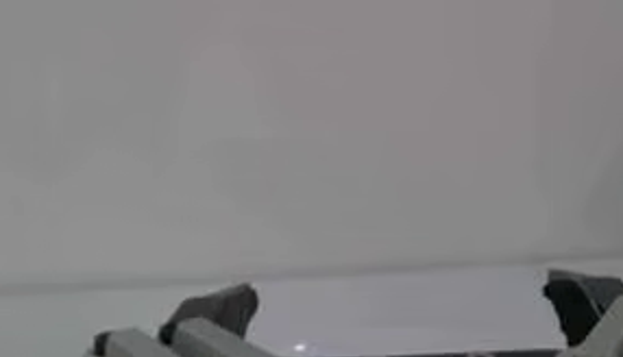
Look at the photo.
Input: In this image, is pixel (573, 138) over 100cm away from the camera?
Output: No
Input: Is pixel (556, 212) less than 40cm away from where the picture was taken?
Output: No
Input: Check whether the distance from the camera to pixel (277, 253) is below 120cm.
Output: Yes
